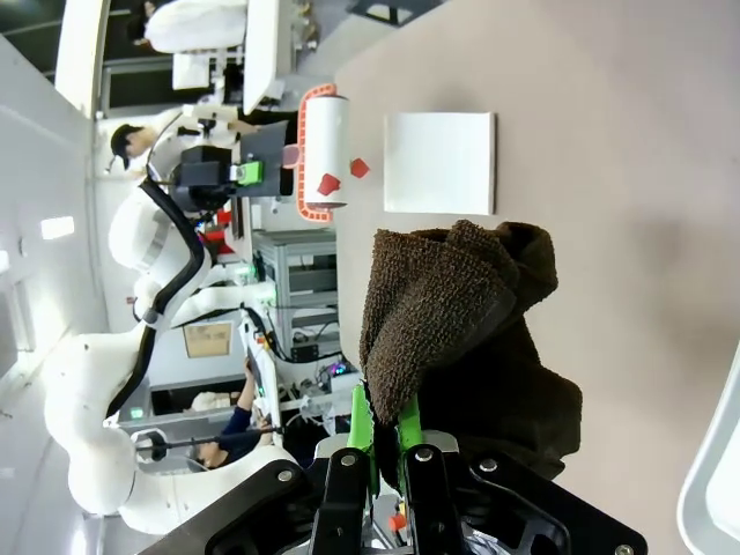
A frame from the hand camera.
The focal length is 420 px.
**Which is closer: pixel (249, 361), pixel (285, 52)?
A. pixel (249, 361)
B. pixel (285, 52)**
B. pixel (285, 52)

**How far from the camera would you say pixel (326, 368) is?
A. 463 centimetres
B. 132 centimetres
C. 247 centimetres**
C. 247 centimetres

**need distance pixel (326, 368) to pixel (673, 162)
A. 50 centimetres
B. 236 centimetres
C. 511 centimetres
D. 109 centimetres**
B. 236 centimetres

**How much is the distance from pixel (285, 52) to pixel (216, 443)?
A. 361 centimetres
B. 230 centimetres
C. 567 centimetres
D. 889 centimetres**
B. 230 centimetres

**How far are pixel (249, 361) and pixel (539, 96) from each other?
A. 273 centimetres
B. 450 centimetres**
A. 273 centimetres

